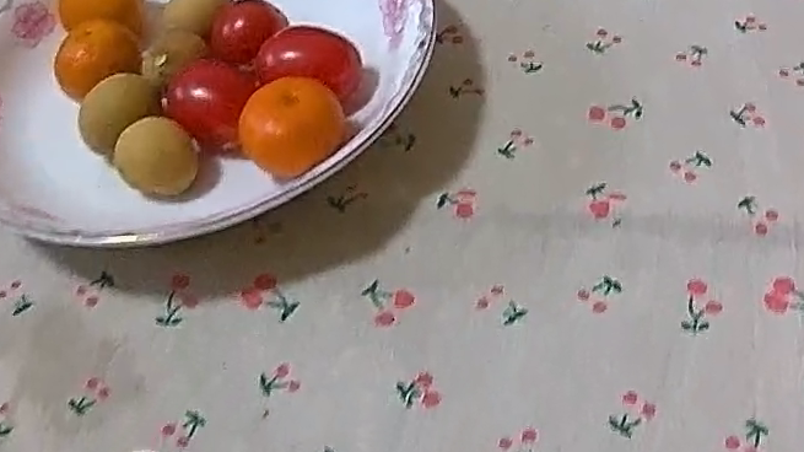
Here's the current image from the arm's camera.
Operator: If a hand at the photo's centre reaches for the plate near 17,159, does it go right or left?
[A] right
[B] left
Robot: [B] left
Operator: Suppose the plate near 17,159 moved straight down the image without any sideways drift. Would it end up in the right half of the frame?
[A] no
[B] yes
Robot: [A] no
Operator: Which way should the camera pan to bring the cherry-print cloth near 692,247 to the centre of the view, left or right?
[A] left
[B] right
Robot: [B] right
